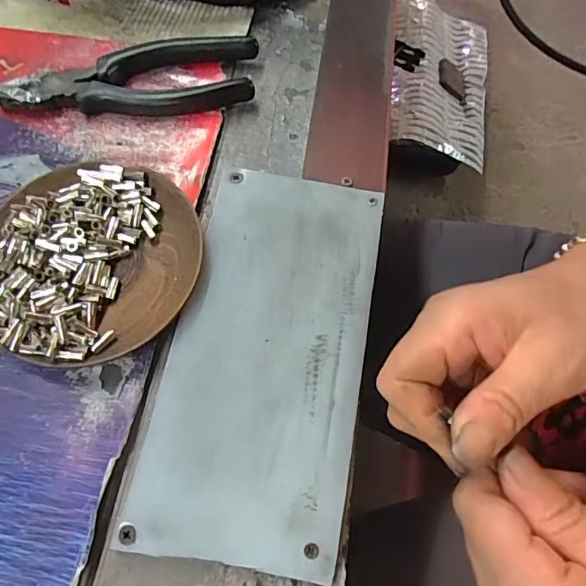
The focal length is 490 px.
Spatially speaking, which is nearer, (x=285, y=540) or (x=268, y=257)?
(x=285, y=540)

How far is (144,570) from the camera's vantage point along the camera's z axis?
20.8 centimetres

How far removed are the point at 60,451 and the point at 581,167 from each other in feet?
4.080

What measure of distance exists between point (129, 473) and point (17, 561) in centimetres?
5.5

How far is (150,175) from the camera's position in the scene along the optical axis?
0.270 m

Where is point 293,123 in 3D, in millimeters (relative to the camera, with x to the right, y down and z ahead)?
(0, -110, 314)

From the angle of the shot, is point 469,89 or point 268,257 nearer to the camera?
point 268,257

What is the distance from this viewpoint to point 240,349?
0.241m

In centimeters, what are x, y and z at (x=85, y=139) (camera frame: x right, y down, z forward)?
(-12.9, -9.6, 29.5)

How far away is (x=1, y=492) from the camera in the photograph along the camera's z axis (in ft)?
0.703

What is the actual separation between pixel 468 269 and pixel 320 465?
9.78 inches

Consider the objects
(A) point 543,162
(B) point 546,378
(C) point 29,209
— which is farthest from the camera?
(A) point 543,162

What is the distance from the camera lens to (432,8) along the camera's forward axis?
44.57 inches

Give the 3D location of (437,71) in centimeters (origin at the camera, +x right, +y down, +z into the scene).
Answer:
(31.3, -48.3, 107.5)

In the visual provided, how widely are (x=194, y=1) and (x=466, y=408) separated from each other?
1.052ft

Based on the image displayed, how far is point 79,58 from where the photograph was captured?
1.058ft

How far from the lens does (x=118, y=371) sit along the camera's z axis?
23.9cm

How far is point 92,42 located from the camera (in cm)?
33.0

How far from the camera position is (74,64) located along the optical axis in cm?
32.0

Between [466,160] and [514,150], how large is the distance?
19.6 centimetres

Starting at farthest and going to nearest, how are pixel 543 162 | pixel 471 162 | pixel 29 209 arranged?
pixel 543 162 → pixel 471 162 → pixel 29 209

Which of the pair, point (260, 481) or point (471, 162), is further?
point (471, 162)

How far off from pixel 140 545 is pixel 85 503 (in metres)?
0.032
